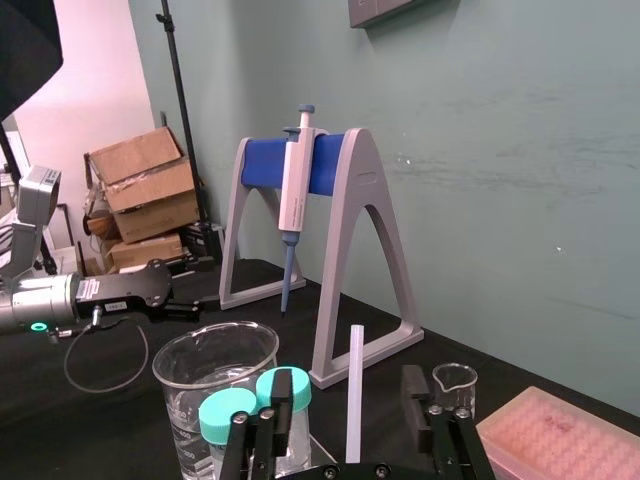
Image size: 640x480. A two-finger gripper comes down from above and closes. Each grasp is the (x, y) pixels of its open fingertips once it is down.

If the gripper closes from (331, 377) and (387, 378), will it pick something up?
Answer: Yes

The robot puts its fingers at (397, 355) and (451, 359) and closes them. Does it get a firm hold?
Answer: No

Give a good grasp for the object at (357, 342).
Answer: [[331, 388], [385, 389]]

